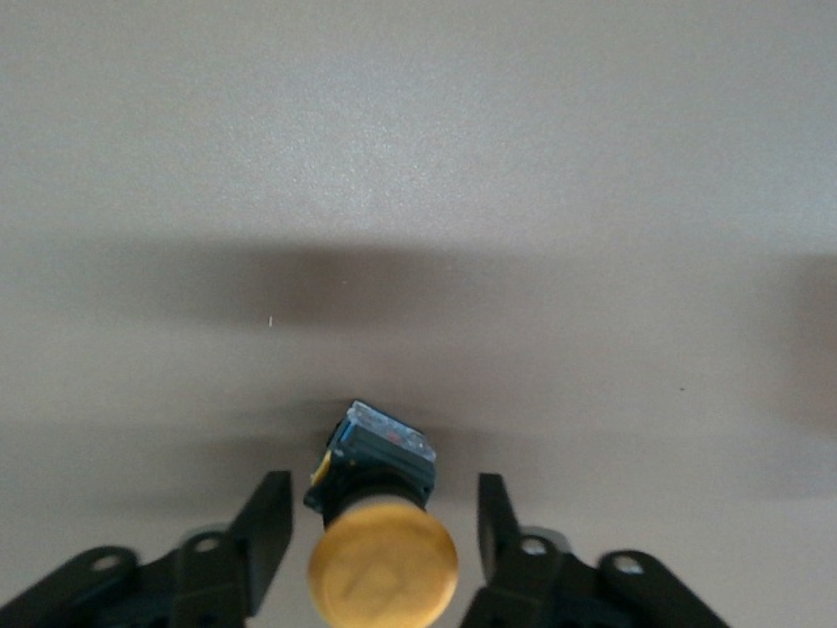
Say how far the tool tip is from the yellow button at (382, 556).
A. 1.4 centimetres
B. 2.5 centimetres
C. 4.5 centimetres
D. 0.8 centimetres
C
